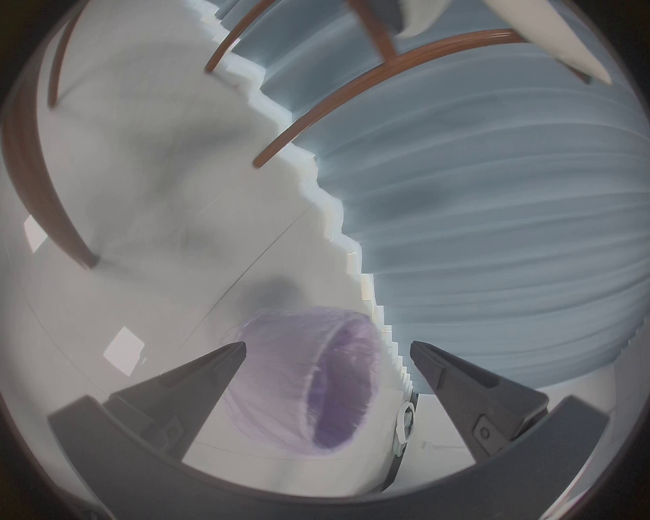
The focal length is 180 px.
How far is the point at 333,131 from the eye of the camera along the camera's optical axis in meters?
0.467

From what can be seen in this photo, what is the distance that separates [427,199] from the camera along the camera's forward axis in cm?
49.4

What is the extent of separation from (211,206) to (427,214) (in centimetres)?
57.8

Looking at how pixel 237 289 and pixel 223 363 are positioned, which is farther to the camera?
pixel 237 289

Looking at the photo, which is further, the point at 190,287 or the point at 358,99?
the point at 358,99

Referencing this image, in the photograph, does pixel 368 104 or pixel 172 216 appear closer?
pixel 172 216

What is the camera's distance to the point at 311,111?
0.285 metres

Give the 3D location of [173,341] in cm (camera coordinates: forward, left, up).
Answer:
(23.6, 27.0, -14.4)

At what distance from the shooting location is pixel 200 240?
0.302 m

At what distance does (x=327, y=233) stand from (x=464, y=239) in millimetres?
520

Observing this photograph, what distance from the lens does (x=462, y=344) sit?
0.841 metres

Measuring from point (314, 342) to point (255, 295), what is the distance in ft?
0.812

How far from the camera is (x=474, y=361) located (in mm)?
862

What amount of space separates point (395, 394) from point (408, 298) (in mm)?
986

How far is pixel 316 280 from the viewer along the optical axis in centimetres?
57.7

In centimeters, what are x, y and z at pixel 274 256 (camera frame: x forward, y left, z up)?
(45.1, 13.2, 0.9)

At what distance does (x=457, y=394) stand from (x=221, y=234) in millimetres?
414

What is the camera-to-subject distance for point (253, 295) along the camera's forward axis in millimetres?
387

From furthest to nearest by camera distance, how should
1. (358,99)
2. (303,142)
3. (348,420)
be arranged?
(303,142) > (358,99) > (348,420)

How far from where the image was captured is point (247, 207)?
1.304ft

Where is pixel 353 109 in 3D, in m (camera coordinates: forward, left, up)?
(0.382, -0.078, 0.407)

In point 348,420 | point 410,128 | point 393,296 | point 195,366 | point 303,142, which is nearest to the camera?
point 195,366

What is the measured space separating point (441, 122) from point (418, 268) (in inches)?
19.86
